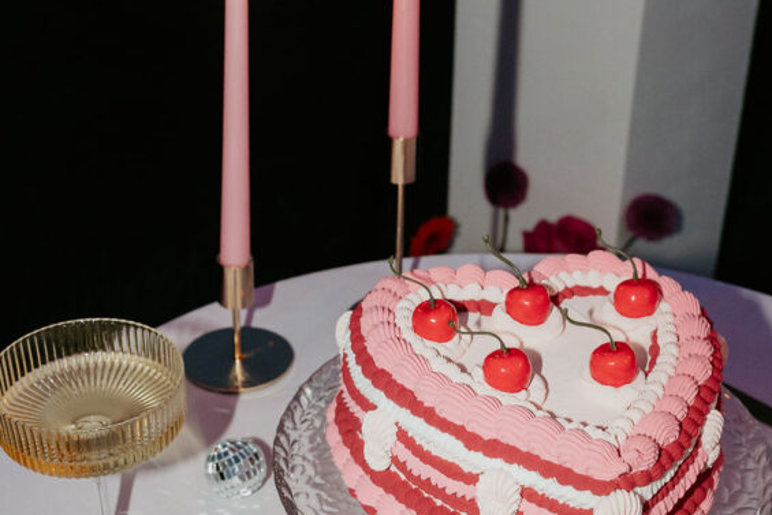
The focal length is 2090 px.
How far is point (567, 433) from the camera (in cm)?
114.7
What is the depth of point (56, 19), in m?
2.255
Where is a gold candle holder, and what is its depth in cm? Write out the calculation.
Pixel: (237, 344)
Edges: (232, 391), (245, 265)
Size in pixels = sqrt((245 - 232)**2 + (391 - 265)**2) = 127 px
True size ~ 8.4 cm
Distance from the camera = focal length * true size / size in pixels = 2090 * 8.4 / 127 = 138.2 cm
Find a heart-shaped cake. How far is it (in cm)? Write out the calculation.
Pixel: (534, 429)
Edges: (342, 383), (719, 466)
Size in pixels = sqrt((719 - 342)**2 + (466 - 383)**2) = 386 px
True size ~ 21.9 cm
Distance from the camera = focal length * true size / size in pixels = 2090 * 21.9 / 386 = 118.6 cm
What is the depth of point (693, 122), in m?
1.985
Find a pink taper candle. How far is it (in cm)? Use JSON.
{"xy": [234, 105], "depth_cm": 126.9}
